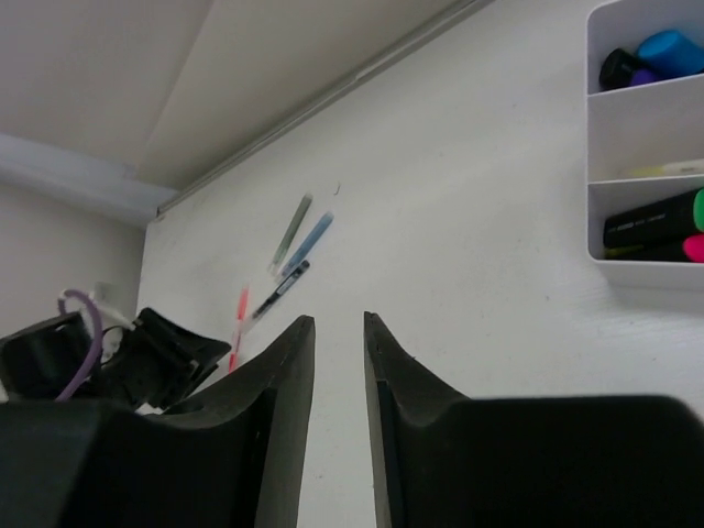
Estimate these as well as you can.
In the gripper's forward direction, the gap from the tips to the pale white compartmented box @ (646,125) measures 170 mm.
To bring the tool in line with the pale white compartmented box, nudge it right.
